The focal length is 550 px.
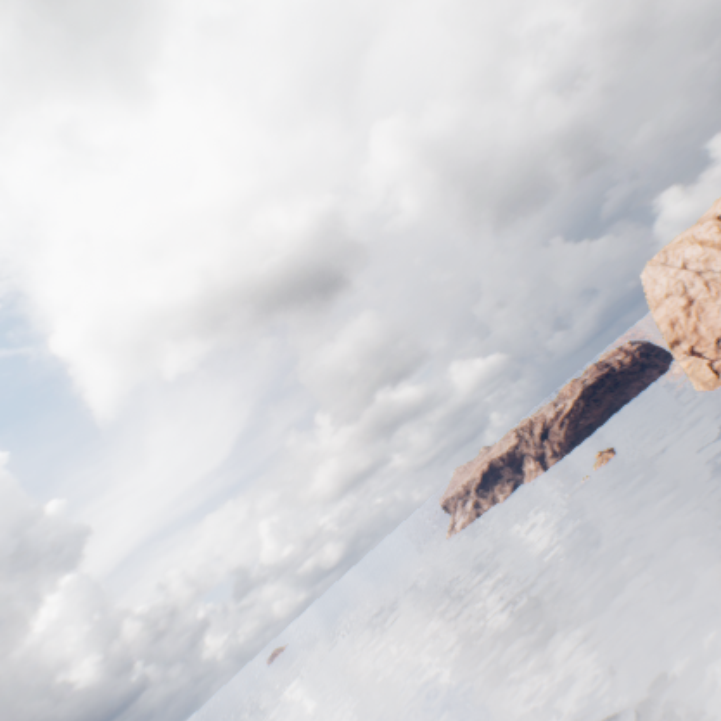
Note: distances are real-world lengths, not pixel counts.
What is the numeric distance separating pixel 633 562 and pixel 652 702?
97.9 ft

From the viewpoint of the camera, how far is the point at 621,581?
261 feet

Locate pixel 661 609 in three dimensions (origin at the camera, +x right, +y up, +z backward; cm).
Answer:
(3206, -2679, -6666)

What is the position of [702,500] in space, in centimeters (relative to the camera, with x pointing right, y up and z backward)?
(4565, -1852, -8265)

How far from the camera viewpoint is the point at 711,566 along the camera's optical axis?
219 ft

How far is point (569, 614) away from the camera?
82.9 m

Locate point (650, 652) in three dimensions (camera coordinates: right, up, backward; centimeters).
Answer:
(2828, -2883, -6119)

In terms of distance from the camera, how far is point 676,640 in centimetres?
5976

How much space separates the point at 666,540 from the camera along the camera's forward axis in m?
80.4

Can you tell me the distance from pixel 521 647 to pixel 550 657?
33.2 ft

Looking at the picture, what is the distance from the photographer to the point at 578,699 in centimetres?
6356

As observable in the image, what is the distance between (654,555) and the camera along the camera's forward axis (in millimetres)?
79117

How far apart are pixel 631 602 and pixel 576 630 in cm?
864

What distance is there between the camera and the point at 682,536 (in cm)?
7790

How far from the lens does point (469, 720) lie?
7791 centimetres

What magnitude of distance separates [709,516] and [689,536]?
3.92 meters
